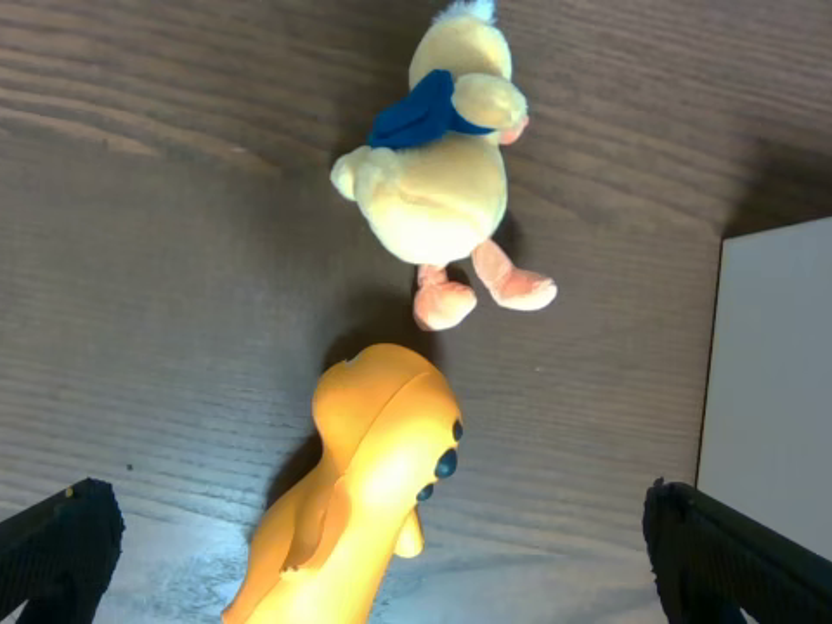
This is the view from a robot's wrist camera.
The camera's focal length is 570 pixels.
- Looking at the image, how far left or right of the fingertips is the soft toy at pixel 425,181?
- Right by 21 millimeters
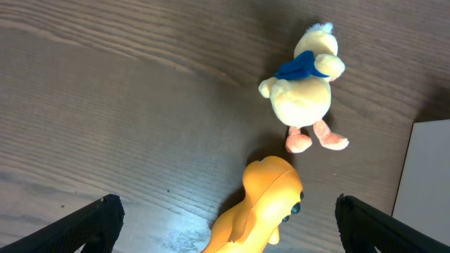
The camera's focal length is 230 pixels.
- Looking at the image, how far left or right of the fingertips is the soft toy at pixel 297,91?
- Right by 75 millimeters
